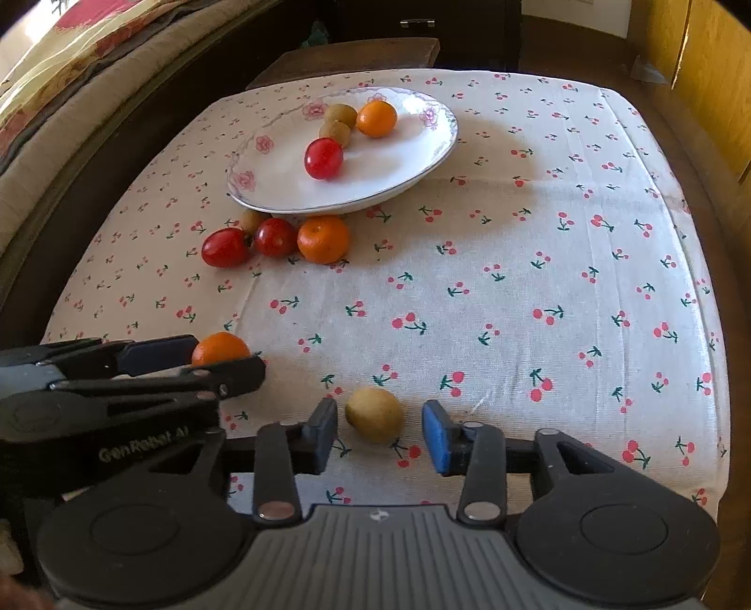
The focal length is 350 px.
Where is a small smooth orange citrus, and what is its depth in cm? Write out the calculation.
Position in the image: (322, 236)
Edge pixels: (297, 239), (350, 239)
Size in pixels = 350 − 297 = 53 px
Real size ≈ 3.4 cm
Depth = focal length × real size / size in pixels = 350 × 3.4 / 53 = 22.5 cm
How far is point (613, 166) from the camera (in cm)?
22.5
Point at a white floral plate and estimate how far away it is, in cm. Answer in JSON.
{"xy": [267, 176], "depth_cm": 26.5}
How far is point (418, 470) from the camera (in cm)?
15.8
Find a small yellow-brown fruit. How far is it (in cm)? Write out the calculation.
Position in the image: (374, 411)
Edge pixels: (357, 432), (394, 396)
Size in pixels = √((394 − 357)² + (432 − 396)²) = 52 px
Real size ≈ 2.2 cm
Depth = focal length × real size / size in pixels = 350 × 2.2 / 52 = 14.8 cm
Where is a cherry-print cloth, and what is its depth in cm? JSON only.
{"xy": [535, 286], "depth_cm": 19.2}
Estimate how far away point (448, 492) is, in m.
0.151
